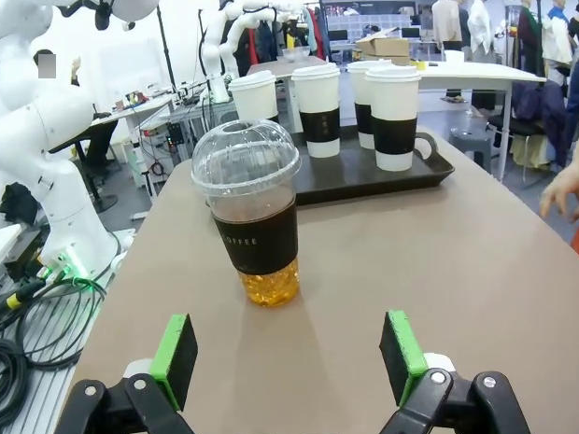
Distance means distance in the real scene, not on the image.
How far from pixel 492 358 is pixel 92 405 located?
0.940 feet

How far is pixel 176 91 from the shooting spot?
2323 mm

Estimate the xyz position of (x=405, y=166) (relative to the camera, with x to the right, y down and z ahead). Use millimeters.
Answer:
(197, -86, 548)

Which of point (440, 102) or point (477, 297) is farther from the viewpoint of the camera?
point (440, 102)

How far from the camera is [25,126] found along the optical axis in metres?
0.48

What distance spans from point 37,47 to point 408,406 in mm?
3508

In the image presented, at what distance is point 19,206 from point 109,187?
1225 millimetres

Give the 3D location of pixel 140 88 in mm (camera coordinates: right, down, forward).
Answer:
(-1050, -912, 2116)

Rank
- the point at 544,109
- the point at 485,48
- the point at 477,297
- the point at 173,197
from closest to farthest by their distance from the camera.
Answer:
the point at 477,297 < the point at 173,197 < the point at 544,109 < the point at 485,48

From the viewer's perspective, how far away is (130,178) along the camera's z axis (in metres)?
3.23

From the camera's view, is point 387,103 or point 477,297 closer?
point 477,297

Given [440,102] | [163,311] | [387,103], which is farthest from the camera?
[440,102]

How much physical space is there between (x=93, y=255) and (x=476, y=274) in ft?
2.29

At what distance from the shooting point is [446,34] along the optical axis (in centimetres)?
400.5

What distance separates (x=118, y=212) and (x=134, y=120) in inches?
32.14

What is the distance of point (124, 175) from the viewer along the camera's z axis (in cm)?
336.1

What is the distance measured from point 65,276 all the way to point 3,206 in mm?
2111

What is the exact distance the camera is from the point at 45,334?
51.6 cm

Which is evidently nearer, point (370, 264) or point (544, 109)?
point (370, 264)

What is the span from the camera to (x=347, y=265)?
0.37m

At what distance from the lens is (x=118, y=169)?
3.55 meters

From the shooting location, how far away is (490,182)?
48.6 centimetres

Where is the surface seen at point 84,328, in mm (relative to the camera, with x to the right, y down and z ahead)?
(-359, 191, 494)
